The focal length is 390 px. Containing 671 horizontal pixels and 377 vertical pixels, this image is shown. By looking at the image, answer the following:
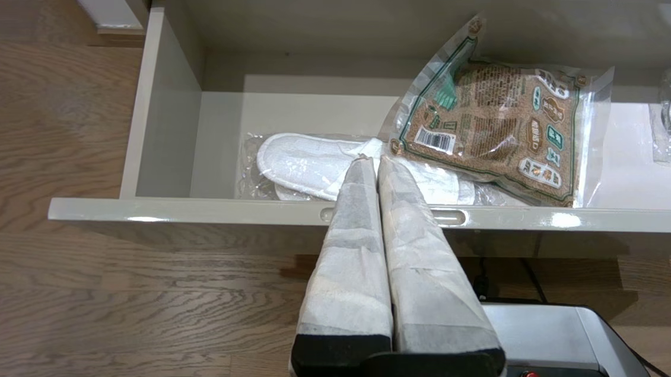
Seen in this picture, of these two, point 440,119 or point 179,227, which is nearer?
point 179,227

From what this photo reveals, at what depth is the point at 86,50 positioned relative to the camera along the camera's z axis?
43.74 inches

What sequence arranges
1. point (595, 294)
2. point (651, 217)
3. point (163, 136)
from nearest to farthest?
point (651, 217), point (163, 136), point (595, 294)

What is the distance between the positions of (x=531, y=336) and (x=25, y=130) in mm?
1322

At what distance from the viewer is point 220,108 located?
613mm

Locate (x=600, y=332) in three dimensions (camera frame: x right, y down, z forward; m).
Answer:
(0.462, 0.252, 0.655)

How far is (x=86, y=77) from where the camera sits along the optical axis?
3.585 ft

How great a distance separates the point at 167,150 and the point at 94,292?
67.5 centimetres

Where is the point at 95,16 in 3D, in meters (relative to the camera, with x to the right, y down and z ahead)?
(-0.642, -0.459, 1.032)

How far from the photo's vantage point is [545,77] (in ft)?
1.810

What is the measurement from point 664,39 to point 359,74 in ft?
1.395

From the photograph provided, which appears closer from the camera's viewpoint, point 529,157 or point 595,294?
point 529,157

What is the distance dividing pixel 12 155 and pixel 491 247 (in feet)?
4.003

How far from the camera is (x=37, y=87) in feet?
3.556

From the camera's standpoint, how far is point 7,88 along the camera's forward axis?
3.546 ft

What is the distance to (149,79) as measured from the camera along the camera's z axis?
1.534 feet

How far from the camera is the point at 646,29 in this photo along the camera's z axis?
49.0 cm

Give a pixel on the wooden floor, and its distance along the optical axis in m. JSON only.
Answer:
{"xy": [80, 148], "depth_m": 1.047}
